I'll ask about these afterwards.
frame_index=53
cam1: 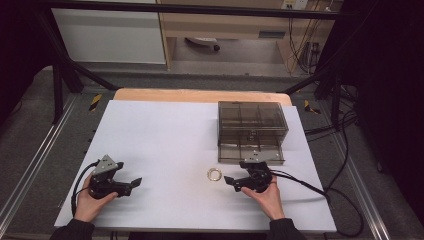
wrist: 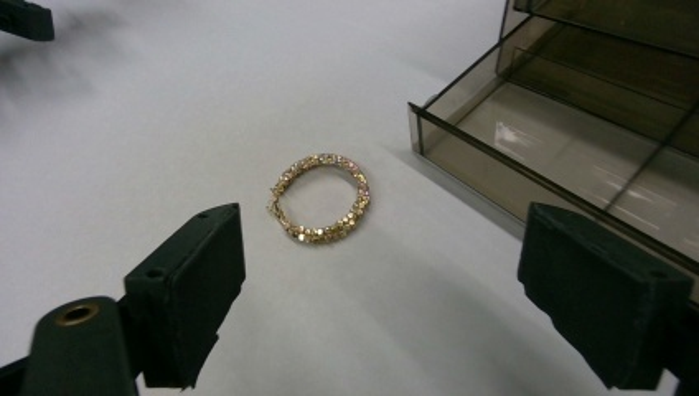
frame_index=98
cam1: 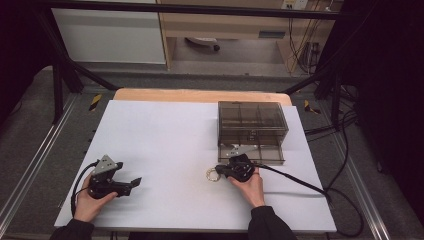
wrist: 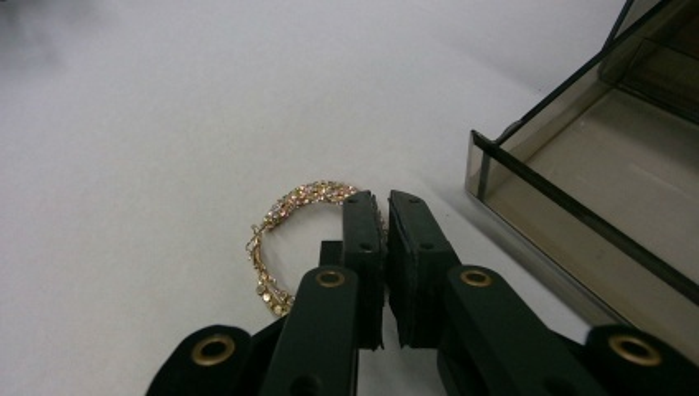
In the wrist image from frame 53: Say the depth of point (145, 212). 0.182m
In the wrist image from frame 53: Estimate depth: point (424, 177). 0.163m
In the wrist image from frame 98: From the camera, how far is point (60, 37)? 0.230m
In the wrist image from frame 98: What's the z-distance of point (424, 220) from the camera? 0.084m
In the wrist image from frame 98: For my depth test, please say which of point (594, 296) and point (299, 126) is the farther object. Point (299, 126)
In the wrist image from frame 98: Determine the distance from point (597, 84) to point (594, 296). 0.068m
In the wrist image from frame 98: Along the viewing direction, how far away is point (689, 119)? 0.112m
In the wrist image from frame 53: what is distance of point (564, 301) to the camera 0.079m
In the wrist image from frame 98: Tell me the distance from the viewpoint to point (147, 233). 0.136m
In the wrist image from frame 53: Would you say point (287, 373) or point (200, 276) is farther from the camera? Point (287, 373)
